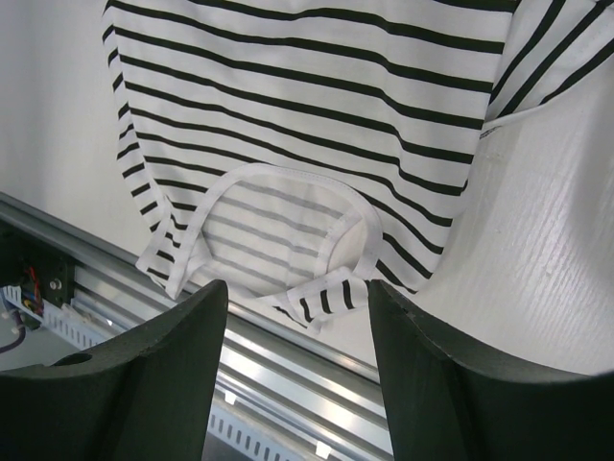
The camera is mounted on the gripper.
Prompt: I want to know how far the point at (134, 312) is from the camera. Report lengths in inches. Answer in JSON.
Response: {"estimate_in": 15.9}

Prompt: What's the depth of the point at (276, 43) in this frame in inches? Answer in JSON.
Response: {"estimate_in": 9.4}

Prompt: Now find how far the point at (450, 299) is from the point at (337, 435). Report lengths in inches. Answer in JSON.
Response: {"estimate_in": 6.4}

